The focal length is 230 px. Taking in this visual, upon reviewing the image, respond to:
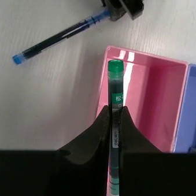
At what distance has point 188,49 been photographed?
26.2 cm

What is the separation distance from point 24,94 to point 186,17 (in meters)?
0.21

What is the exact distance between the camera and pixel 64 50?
24.8cm

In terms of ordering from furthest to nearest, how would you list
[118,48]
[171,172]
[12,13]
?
[12,13] > [118,48] > [171,172]

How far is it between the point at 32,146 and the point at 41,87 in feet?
0.21

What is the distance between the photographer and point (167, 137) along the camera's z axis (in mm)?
202

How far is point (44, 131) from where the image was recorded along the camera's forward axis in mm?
253

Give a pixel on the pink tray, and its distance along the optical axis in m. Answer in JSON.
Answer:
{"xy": [154, 95], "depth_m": 0.244}

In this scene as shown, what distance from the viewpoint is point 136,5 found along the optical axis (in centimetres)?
14.9

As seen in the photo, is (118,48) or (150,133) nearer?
(118,48)

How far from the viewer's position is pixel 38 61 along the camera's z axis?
0.25 m

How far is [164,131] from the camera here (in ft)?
0.69

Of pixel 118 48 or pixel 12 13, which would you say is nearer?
pixel 118 48

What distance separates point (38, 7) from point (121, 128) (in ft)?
0.62

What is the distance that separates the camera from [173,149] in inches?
7.65

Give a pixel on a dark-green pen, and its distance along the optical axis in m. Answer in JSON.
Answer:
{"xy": [114, 80], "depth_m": 0.118}

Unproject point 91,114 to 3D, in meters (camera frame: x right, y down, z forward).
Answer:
(-0.006, 0.018, 0.255)

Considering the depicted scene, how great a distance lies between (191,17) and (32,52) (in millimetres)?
188

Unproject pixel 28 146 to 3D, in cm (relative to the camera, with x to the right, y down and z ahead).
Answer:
(-7.2, 5.0, 25.2)
